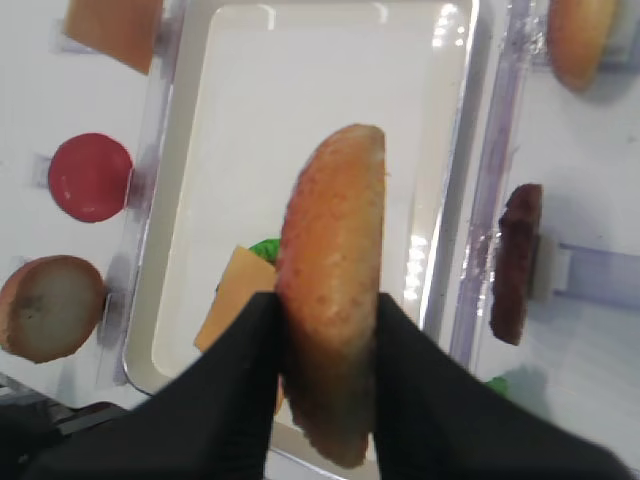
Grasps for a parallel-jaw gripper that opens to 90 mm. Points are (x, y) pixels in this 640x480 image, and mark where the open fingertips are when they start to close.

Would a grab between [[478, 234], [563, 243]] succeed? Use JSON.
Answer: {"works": true}

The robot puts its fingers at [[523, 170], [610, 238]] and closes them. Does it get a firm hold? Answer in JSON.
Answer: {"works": false, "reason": "slips"}

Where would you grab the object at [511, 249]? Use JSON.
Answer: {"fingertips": [[478, 257], [557, 269]]}

